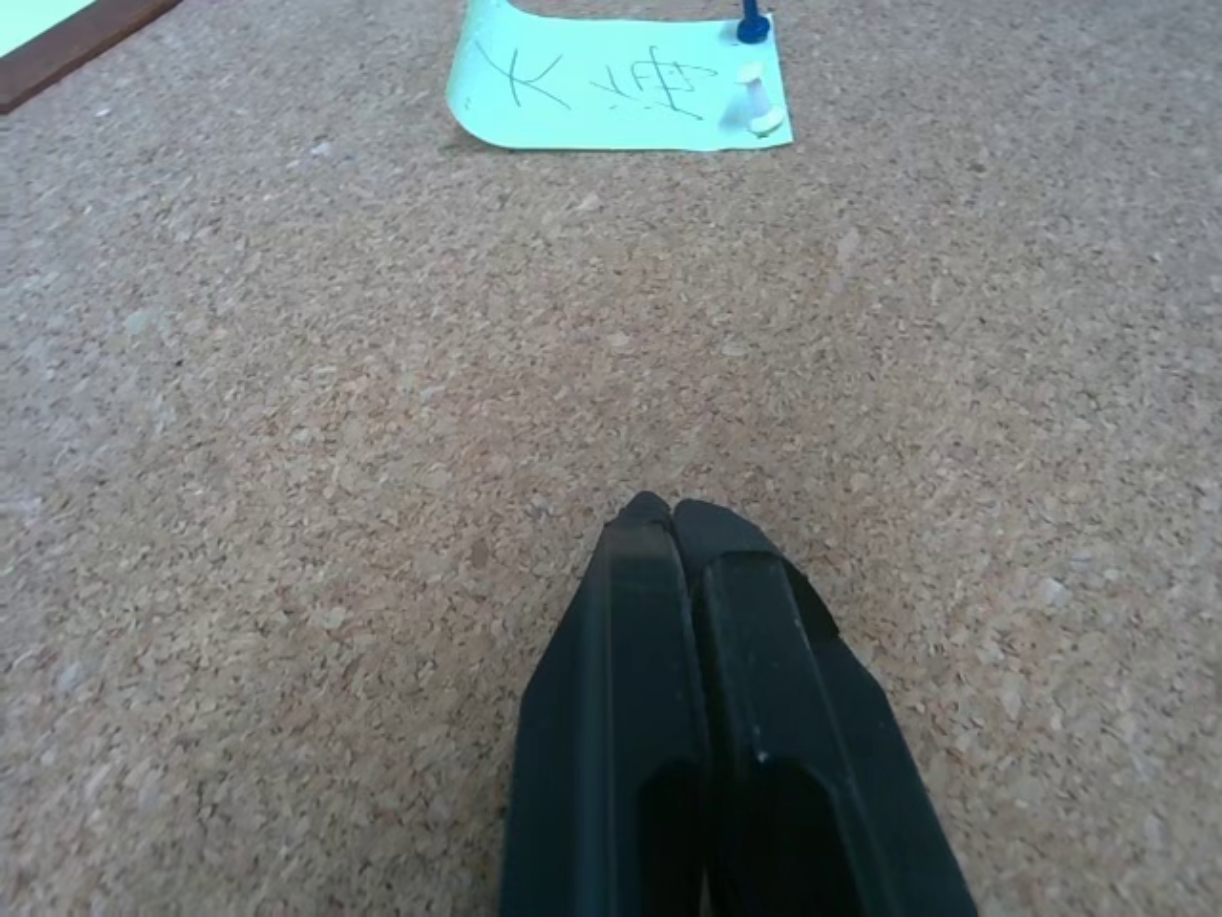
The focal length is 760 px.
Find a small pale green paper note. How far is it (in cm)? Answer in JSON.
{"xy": [537, 81], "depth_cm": 16.5}
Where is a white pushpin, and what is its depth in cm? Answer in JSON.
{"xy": [766, 115], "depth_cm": 15.3}
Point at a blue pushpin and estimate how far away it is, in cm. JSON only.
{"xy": [753, 29], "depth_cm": 16.8}
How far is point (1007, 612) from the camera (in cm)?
9.7
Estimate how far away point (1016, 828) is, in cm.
8.3
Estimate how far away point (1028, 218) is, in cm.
13.5
